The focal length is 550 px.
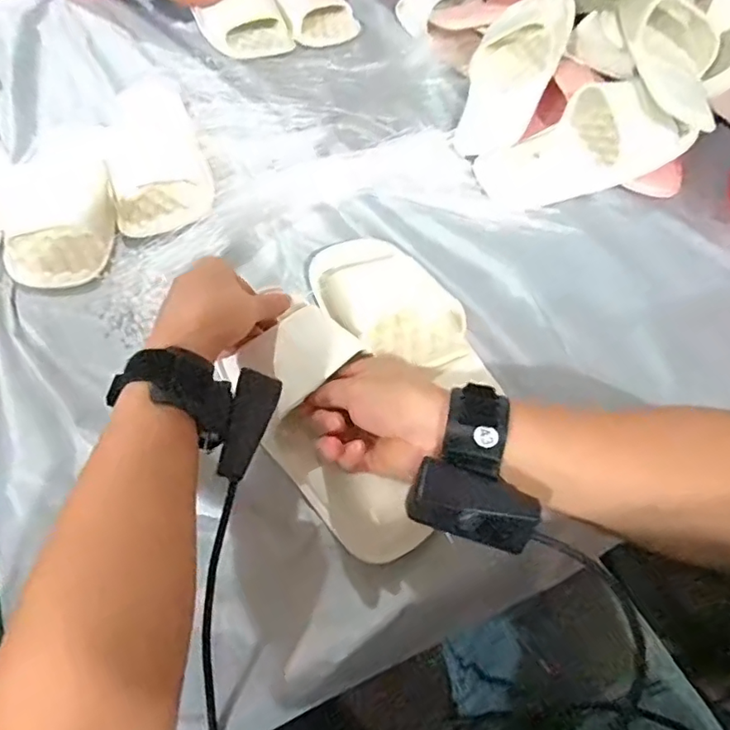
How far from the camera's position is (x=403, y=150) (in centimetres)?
61.6

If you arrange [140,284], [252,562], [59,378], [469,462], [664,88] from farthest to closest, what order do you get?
[664,88] → [140,284] → [59,378] → [252,562] → [469,462]

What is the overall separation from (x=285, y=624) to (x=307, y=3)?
0.773 meters

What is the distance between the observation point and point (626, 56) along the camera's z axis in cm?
63.5

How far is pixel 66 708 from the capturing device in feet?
0.709

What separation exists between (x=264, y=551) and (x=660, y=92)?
0.616m

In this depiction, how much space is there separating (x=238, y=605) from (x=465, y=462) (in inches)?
7.02

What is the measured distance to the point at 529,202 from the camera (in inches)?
23.38

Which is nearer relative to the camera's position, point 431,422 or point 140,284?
point 431,422

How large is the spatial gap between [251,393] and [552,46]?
532 mm

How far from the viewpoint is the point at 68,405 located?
416mm

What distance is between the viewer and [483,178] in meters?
0.596

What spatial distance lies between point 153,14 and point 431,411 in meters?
0.778

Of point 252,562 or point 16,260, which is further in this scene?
point 16,260

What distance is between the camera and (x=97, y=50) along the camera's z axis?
699 millimetres

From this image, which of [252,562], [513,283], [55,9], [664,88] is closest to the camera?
[252,562]

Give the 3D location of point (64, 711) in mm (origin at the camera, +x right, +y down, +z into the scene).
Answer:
(-118, 136, 215)

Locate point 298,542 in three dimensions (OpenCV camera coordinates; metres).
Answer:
(-0.047, 0.124, 0.384)

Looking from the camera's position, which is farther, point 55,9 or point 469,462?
point 55,9

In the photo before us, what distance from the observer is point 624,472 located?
319 mm

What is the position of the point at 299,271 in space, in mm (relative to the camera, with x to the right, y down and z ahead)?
(-62, -89, 516)

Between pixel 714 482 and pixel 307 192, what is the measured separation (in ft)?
1.465

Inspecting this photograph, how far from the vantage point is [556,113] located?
2.133ft
